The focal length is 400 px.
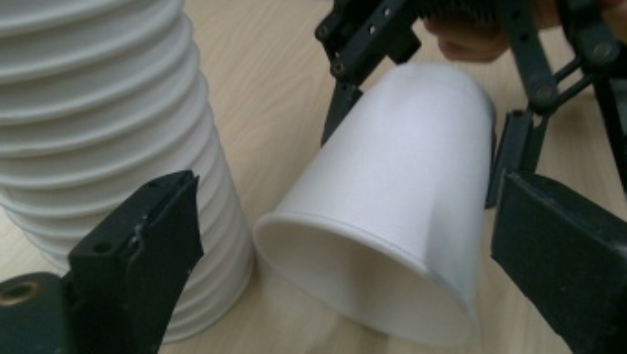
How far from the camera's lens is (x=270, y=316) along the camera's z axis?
0.207 meters

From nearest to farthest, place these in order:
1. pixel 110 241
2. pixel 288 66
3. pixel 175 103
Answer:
pixel 110 241
pixel 175 103
pixel 288 66

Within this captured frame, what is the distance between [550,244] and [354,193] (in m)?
0.069

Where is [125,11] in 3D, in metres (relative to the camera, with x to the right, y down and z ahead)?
(-0.054, -0.047, 0.110)

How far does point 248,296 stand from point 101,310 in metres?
0.155

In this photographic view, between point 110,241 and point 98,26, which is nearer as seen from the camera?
point 110,241

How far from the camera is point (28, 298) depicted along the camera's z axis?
6.0 centimetres

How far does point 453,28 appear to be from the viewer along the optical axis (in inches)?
7.50

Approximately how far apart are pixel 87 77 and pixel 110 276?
0.071 m

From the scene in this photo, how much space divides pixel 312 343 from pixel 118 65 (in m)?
0.151

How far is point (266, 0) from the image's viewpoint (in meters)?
0.570

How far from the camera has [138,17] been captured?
114 millimetres

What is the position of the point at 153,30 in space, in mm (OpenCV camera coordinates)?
(-49, -45, 118)

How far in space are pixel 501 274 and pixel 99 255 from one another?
0.209 m

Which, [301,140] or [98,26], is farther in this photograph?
[301,140]

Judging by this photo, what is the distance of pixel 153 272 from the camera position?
0.246ft

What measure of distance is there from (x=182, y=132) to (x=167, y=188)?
0.058 meters

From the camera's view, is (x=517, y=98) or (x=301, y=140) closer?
(x=301, y=140)

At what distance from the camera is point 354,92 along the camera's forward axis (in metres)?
0.192

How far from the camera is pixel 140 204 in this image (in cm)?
8.0

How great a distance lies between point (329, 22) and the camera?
19.6cm

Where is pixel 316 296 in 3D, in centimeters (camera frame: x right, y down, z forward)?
(0.1, 6.0, 20.3)

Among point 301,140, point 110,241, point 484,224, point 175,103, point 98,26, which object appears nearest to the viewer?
point 110,241
